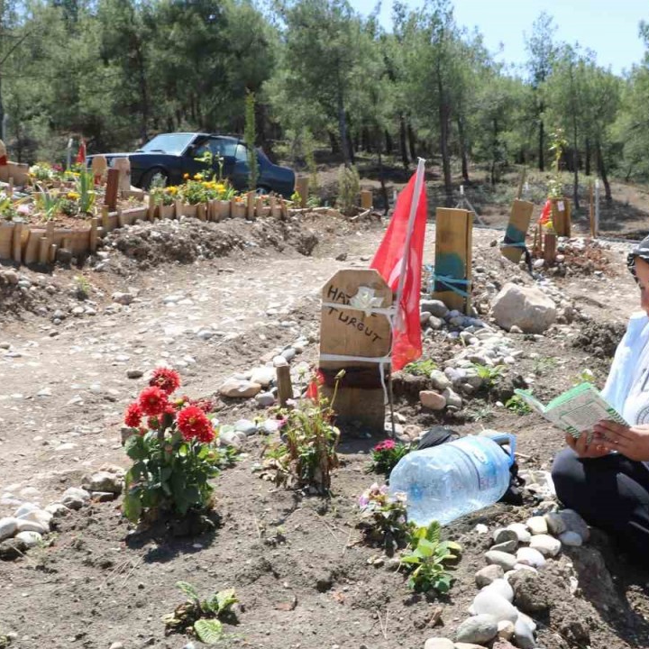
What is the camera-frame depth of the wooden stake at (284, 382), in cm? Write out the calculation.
Edge pixels: (281, 363), (286, 406)
Real size across the line of sight ≈ 20.6 cm
Size in the image = √((286 − 281)² + (406 − 363)²) = 43 px
Focal length ≈ 900 px
Depth = focal length × real size ÷ size in the image = 900 × 20.6 ÷ 43 = 431.2 cm
